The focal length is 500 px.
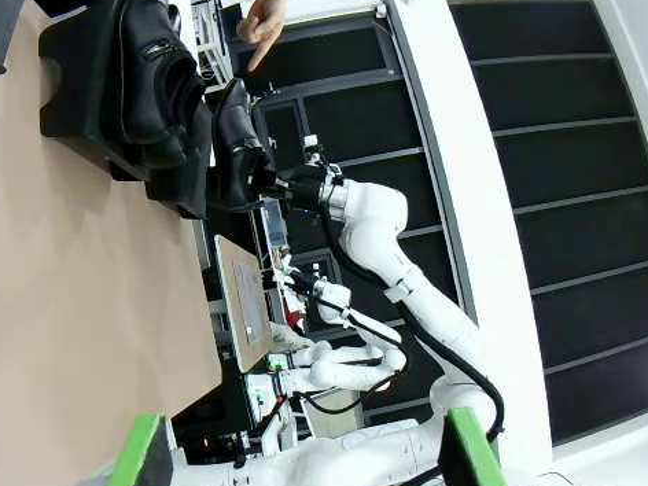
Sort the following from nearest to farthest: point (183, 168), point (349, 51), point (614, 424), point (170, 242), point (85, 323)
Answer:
point (85, 323) → point (183, 168) → point (170, 242) → point (614, 424) → point (349, 51)

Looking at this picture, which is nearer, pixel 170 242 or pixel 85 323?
pixel 85 323

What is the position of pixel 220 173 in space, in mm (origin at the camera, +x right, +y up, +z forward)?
(-202, 138, 956)

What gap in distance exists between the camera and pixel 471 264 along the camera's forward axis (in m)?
4.688

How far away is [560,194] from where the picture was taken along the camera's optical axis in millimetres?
4831

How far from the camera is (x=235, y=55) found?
567.1 cm

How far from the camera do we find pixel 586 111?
4.946 meters

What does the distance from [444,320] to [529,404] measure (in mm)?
4210

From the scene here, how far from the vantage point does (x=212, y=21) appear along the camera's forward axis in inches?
166.98

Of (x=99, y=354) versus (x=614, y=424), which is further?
(x=614, y=424)

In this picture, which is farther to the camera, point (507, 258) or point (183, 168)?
point (507, 258)

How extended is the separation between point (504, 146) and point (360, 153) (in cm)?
155.6

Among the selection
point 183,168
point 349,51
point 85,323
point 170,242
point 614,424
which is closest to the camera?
point 85,323

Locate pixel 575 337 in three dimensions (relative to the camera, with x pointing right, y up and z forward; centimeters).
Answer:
(261.3, -92.5, 462.6)

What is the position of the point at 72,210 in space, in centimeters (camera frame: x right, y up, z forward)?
(-31.9, 4.6, 57.7)

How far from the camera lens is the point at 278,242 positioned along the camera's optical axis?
5.304 m

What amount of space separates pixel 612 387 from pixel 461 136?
3.108m

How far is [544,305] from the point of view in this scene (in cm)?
469.0

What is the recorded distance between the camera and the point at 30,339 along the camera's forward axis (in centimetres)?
42.6

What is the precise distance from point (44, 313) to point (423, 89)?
505.1 cm

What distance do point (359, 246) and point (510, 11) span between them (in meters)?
5.539

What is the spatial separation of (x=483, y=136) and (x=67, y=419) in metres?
5.001

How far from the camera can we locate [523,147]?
492.3 centimetres
